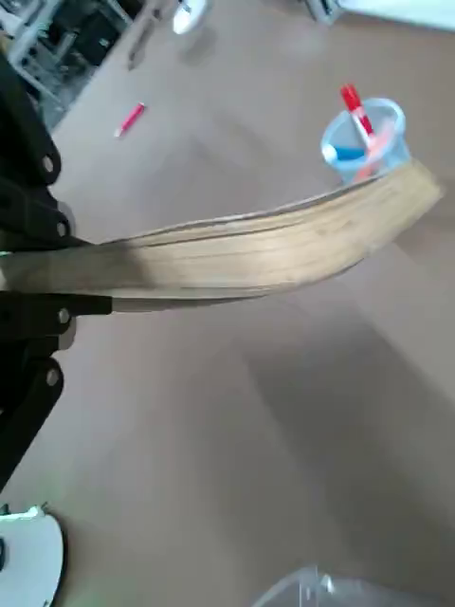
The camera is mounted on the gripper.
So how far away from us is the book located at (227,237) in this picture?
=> 11.0 cm
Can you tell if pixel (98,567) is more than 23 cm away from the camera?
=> Yes
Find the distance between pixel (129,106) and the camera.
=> 118.5 cm
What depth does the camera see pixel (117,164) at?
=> 105.4 cm
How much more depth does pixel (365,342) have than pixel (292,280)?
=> 30.1 cm
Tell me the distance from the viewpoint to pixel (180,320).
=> 62.4 cm
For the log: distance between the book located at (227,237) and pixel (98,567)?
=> 60.5 cm
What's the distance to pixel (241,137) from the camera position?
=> 72.5 cm
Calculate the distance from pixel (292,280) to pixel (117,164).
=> 107.3 cm
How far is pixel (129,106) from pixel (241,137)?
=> 65.3 cm
